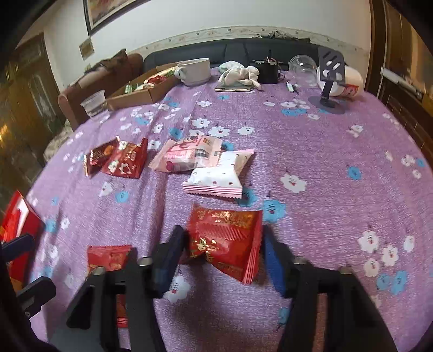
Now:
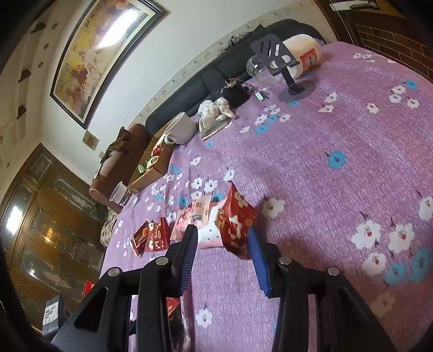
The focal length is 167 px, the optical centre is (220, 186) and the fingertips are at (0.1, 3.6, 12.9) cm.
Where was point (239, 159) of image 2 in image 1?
[263, 122]
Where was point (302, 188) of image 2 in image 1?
[324, 178]
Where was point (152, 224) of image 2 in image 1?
[125, 143]
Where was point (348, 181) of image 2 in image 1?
[360, 194]
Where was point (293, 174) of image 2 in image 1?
[316, 163]
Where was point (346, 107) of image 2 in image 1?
[368, 142]
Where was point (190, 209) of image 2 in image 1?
[195, 142]
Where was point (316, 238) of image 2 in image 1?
[331, 228]
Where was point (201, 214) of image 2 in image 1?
[208, 152]
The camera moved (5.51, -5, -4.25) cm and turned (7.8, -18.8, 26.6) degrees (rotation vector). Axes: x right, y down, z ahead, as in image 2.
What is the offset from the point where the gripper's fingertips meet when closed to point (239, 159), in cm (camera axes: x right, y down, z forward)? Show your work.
In image 1: (263, 122)
Lens distortion: small
Without the rotation = (263, 122) rotated by (-7.8, 18.8, -26.6) degrees = (290, 115)
Disparity in x = 290 - 239 = 51 px
Pixels from centre = 290 - 220 = 70 px
Depth = (focal length * move right - pixels from centre * move ahead) / disparity = (167 * 5.51 - 70 * (-4.25)) / 51 = (920.17 - (-297.5)) / 51 = 1217.67 / 51 = 23.9 cm
Right of the camera: about 2.8 cm
Down from the camera: about -4.0 cm
Offset = (right, down, depth) - fingertips = (2.8, -4.0, 23.9) - (0.1, 3.6, 12.9) = (2.7, -7.6, 11.0) cm
Between the fingers? no
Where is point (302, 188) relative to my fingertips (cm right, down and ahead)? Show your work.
In image 1: (324, 178)
Lens distortion: too large to triangulate
Depth: about 15.4 cm
Right of the camera: about 8.3 cm
Down from the camera: about 0.2 cm
Offset = (right, down, depth) - fingertips = (8.3, 0.2, 15.4) - (0.1, 3.6, 12.9) = (8.2, -3.4, 2.5) cm
Between the fingers? no
